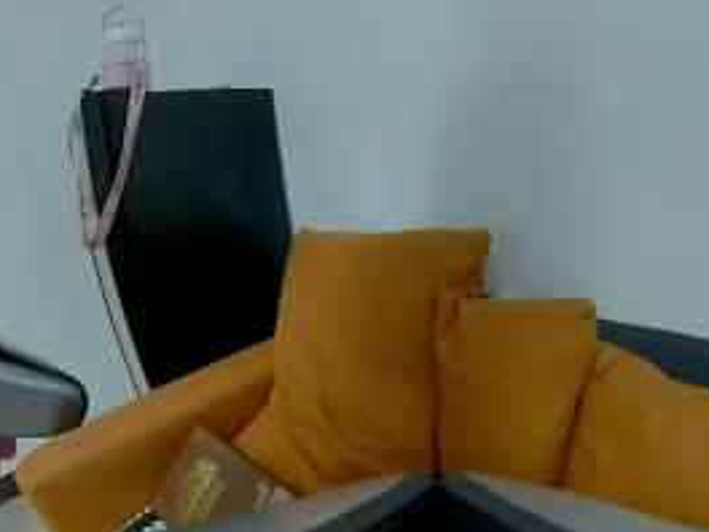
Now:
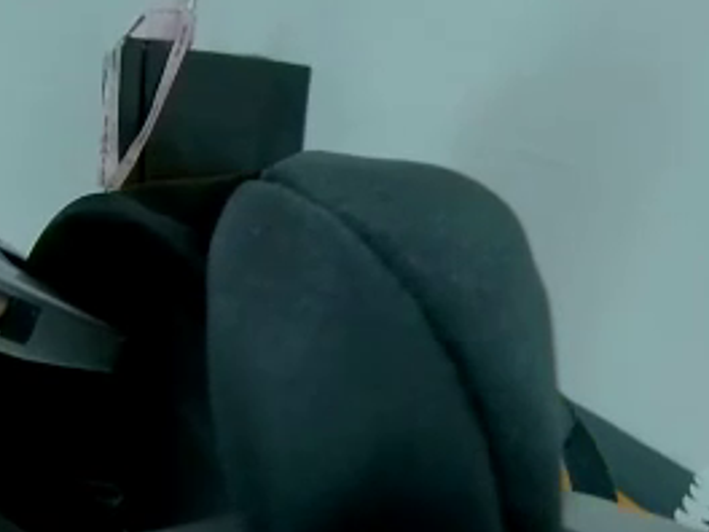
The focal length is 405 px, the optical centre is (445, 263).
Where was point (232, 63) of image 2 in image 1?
[192, 98]
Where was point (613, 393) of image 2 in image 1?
[672, 301]
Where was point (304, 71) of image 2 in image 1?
[266, 93]
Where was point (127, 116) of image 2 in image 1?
[99, 173]
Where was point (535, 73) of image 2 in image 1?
[492, 7]
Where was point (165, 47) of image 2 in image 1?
[123, 94]
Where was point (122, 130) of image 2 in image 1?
[96, 188]
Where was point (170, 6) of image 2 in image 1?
[121, 59]
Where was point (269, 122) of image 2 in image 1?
[244, 147]
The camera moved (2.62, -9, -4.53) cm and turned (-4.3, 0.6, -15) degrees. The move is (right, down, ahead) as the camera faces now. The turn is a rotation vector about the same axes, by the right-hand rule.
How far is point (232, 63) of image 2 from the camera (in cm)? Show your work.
Match in image 1: (192, 98)
Lens distortion: too large to triangulate
Estimated depth ~ 67.6 cm
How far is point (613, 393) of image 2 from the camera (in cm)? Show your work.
Match in image 1: (672, 301)
Lens distortion: too large to triangulate
Estimated depth ~ 48.5 cm
